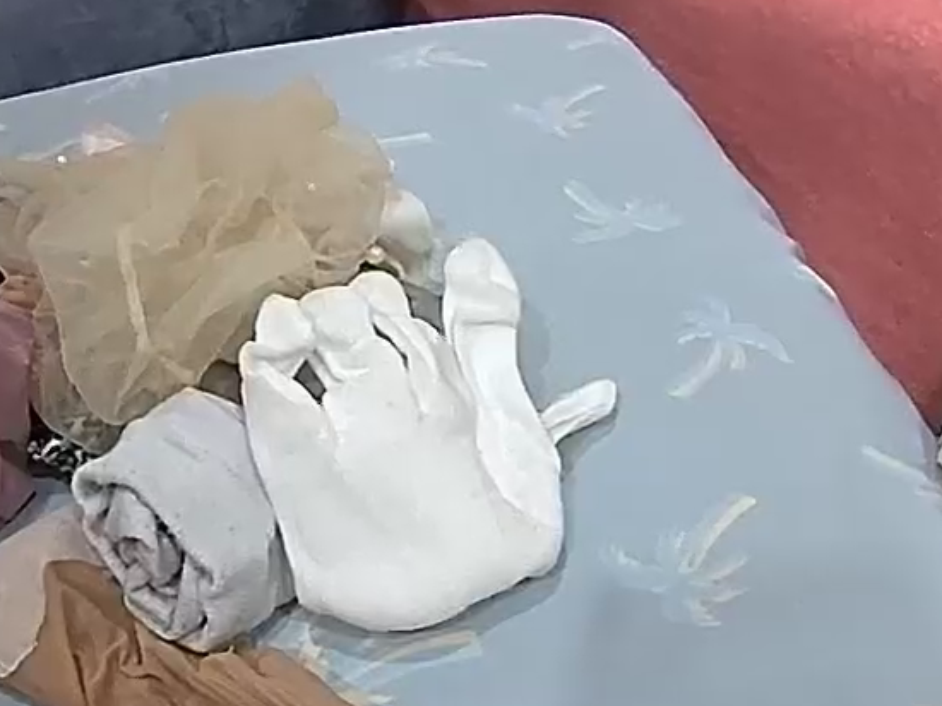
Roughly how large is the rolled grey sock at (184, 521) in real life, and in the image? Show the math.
Actual size: about 6.3 cm
Opposite edges: (142, 418), (234, 641)
Size in pixels = sqrt((234 - 142)^2 + (641 - 418)^2) = 241 px
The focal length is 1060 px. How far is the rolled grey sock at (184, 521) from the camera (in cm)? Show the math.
Distance from the camera = focal length * actual size / size in pixels = 1060 * 6.3 / 241 = 27.7 cm
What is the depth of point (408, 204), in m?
0.352
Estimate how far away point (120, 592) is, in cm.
26.6
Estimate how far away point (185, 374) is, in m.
0.276
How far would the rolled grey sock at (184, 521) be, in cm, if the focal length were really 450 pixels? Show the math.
Distance from the camera = focal length * actual size / size in pixels = 450 * 6.3 / 241 = 11.8 cm
